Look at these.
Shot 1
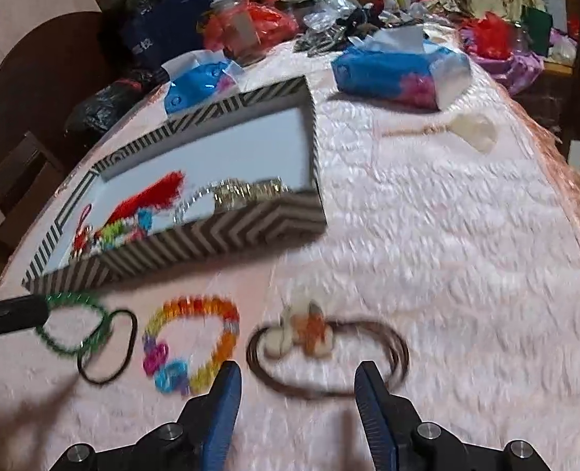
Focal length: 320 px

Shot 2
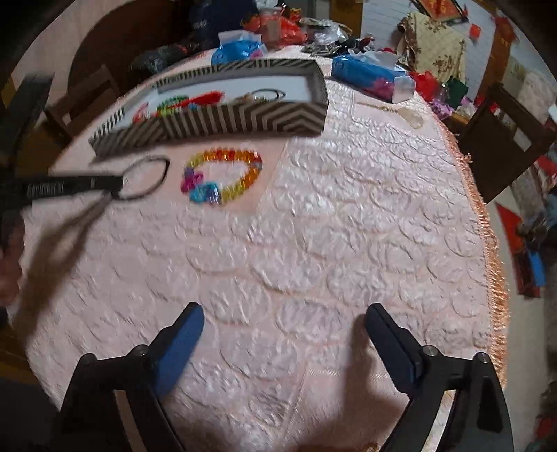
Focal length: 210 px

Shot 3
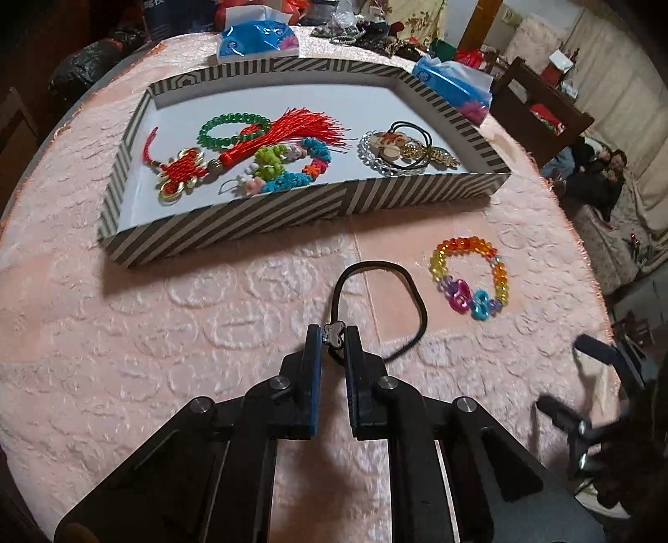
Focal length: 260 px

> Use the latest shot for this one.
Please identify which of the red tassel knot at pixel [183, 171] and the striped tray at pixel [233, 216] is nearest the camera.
the striped tray
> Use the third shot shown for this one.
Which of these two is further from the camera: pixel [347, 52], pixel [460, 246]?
pixel [347, 52]
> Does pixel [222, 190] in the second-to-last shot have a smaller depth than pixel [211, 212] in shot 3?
nope
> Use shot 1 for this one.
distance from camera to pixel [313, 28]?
about 55.4 cm
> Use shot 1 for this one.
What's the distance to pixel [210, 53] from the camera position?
about 46.0 cm
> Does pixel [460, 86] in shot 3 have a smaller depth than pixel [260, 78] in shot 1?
yep
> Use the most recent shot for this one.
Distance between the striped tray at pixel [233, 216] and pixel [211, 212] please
about 1.3 cm
